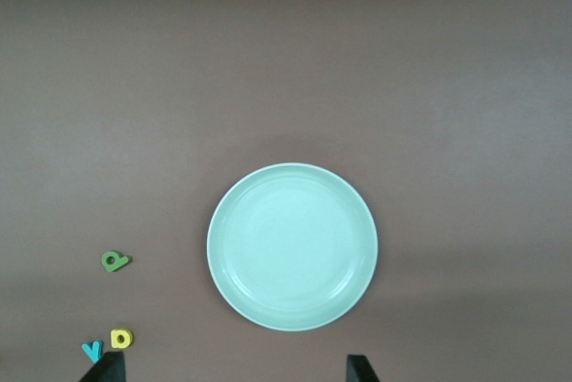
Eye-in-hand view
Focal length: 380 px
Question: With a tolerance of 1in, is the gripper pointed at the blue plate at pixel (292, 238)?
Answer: No

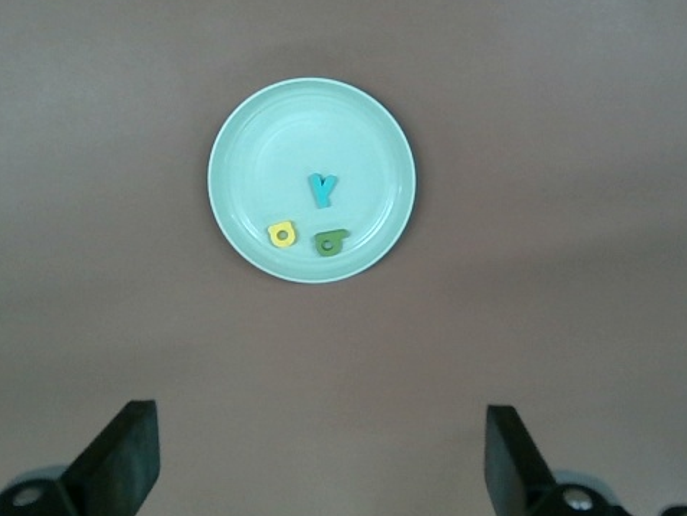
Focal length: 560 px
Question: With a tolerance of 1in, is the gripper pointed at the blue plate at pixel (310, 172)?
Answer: No

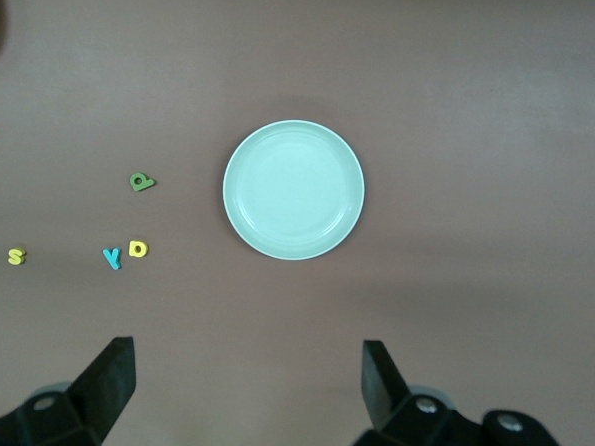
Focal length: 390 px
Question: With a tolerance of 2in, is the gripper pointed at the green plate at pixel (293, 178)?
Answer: No

